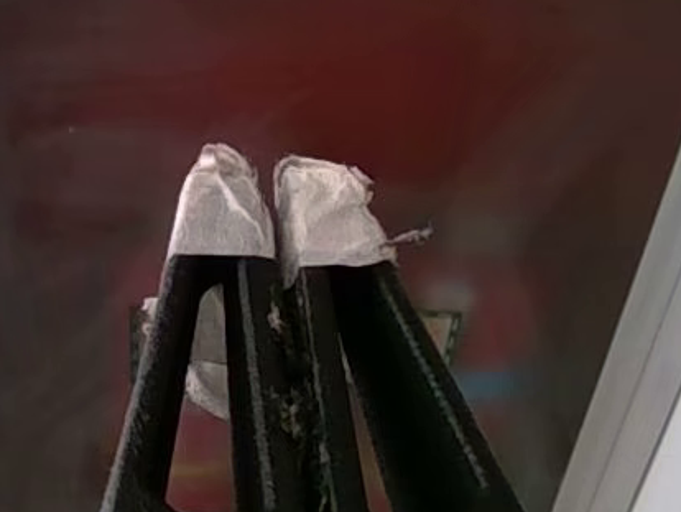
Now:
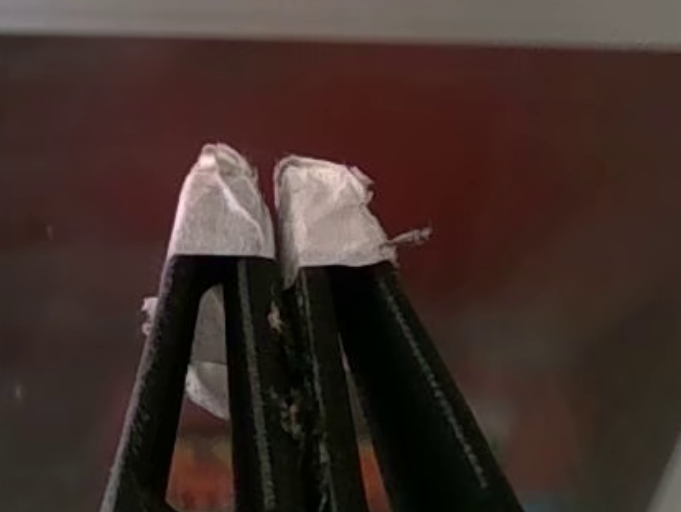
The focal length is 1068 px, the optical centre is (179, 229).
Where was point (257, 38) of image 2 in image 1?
out of view
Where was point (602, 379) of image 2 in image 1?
[550, 255]
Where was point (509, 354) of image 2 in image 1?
[467, 231]
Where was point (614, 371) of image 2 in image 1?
[559, 247]
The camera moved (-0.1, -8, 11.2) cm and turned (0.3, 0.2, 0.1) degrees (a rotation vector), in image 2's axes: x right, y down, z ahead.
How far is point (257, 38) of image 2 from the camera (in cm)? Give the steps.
In image 1: out of view, so can't triangulate
Estimated depth ≈ 57.0 cm
